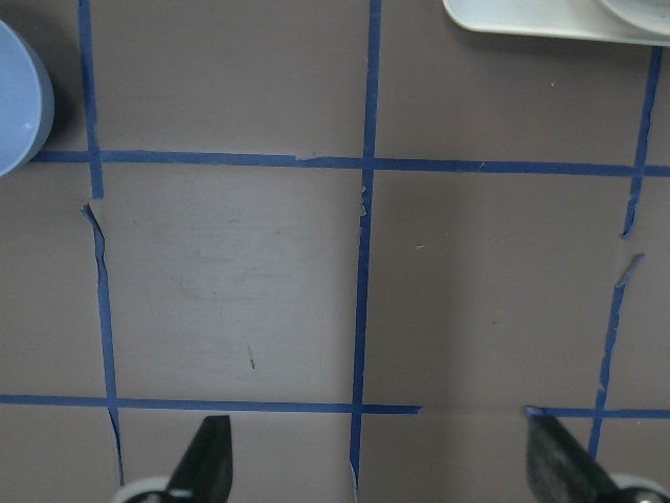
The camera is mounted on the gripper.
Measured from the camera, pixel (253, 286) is 17.8 inches away.
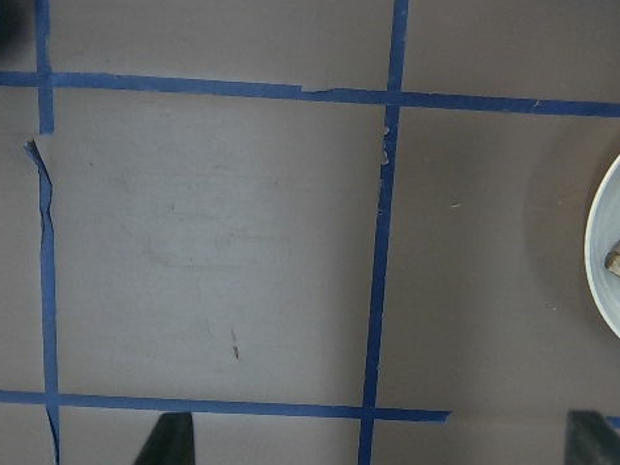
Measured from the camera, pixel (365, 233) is 17.4 inches away.
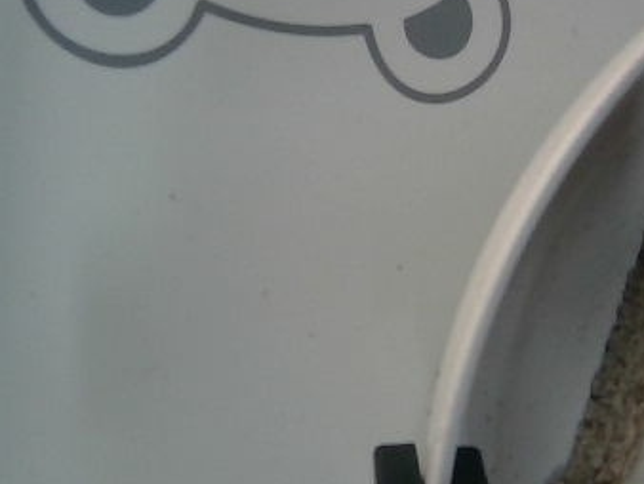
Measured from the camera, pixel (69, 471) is 7.3 inches away.
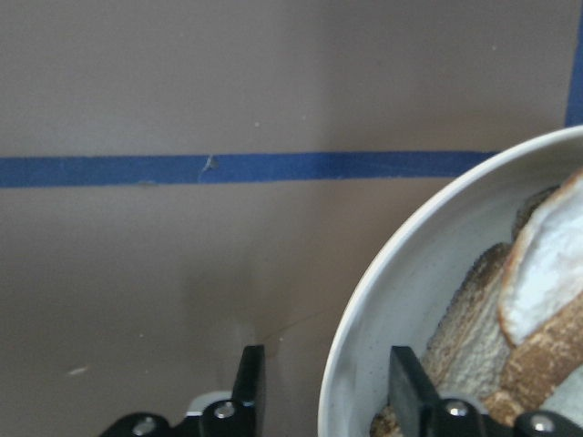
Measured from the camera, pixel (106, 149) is 5.5 inches away.
